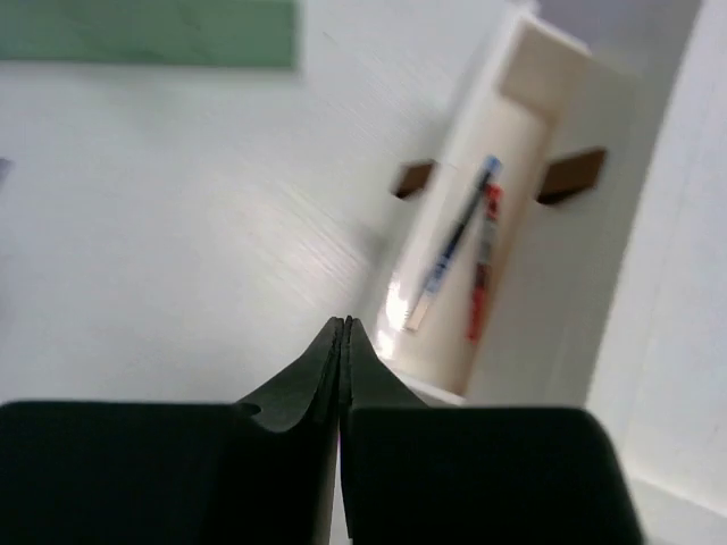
Operator: Kindly provide the distance between the spot at (107, 170) and the spot at (534, 401).
Options: 691 millimetres | 198 millimetres | 370 millimetres | 106 millimetres
Robot: 370 millimetres
Operator: Less than 500 millimetres between the lens and the spot at (0, 173)?
Options: Yes | No
Robot: Yes
Operator: How far back from the lens is the spot at (534, 401)?
Options: 108 millimetres | 183 millimetres
Robot: 183 millimetres
Operator: What's the camera's distance to the spot at (111, 159)?
Options: 372 millimetres | 567 millimetres | 244 millimetres
Robot: 372 millimetres
Operator: How far off is the spot at (107, 170) from whoever took this picture?
Options: 370 millimetres | 183 millimetres
Robot: 370 millimetres
